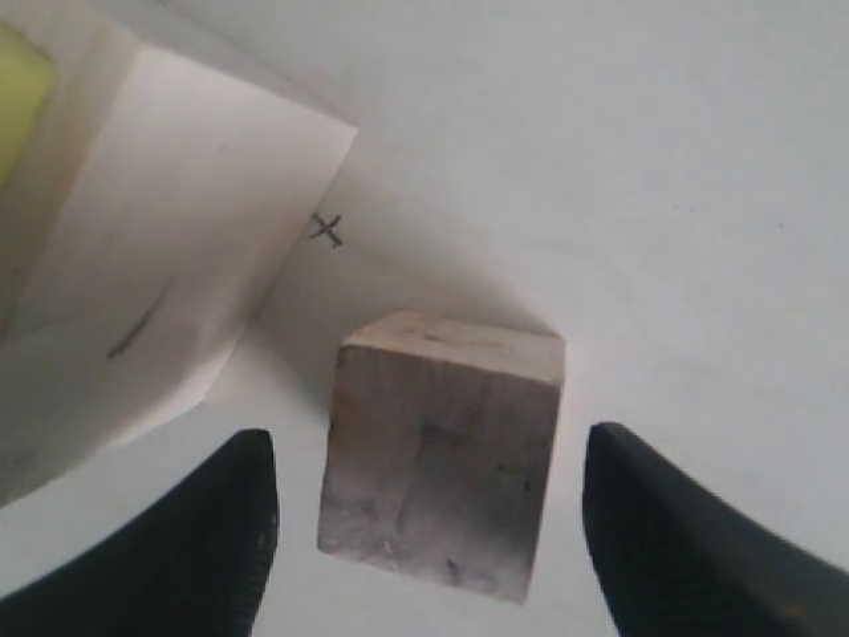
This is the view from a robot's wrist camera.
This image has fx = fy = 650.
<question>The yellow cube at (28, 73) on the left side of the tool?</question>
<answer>Yes</answer>
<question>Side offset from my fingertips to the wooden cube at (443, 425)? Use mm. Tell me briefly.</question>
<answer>Around 2 mm right.</answer>
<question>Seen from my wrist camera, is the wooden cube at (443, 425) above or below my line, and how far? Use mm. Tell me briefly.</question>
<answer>14 mm up in the wrist view.</answer>
